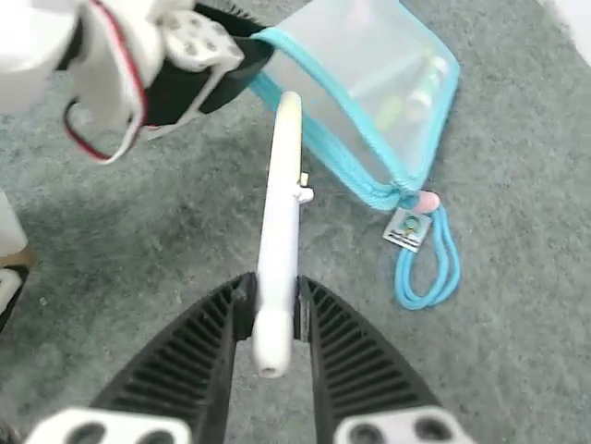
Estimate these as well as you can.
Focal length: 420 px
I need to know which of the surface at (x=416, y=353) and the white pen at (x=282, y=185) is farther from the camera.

The surface at (x=416, y=353)

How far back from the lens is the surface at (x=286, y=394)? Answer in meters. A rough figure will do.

0.27 meters

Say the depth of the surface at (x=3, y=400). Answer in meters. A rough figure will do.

0.24 meters

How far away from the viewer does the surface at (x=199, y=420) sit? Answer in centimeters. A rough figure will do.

8 centimeters

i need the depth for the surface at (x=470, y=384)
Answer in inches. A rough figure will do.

12 inches

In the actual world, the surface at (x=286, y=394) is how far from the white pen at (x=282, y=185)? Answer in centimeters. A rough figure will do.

16 centimeters

